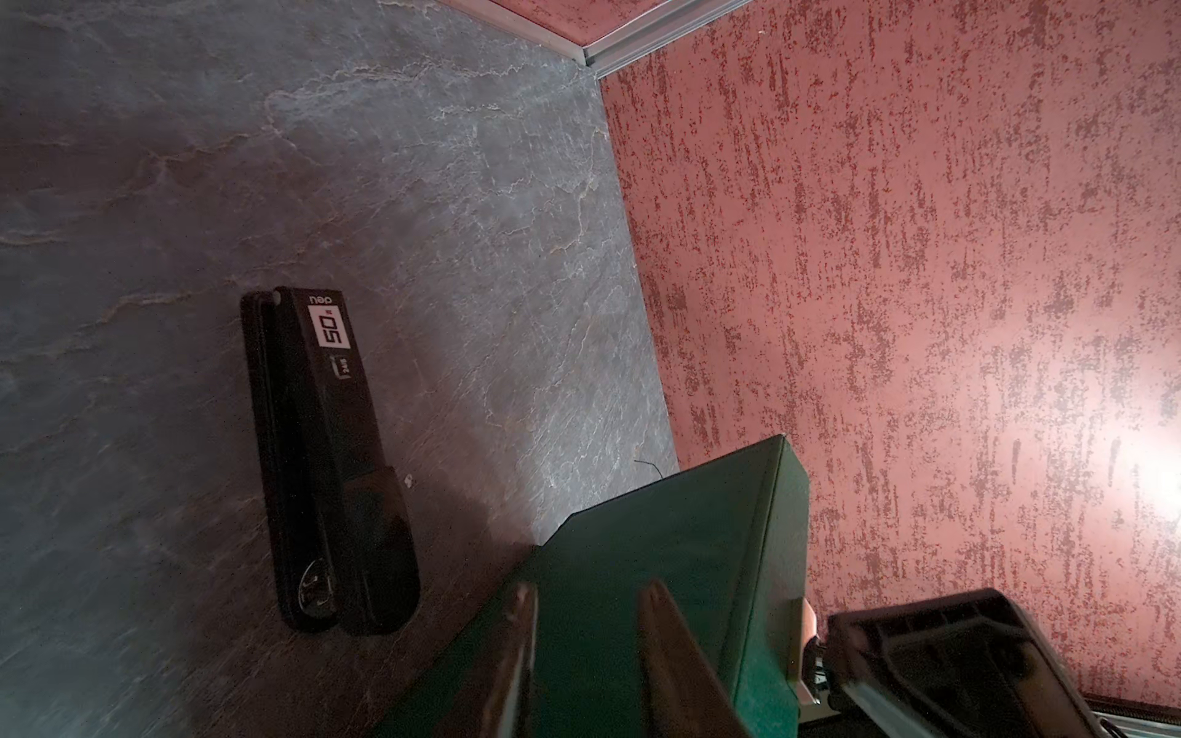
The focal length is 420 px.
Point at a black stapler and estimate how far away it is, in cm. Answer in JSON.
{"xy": [342, 544], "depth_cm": 17.1}
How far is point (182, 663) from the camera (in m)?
0.16
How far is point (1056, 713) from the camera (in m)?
0.11
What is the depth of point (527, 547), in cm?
34.6
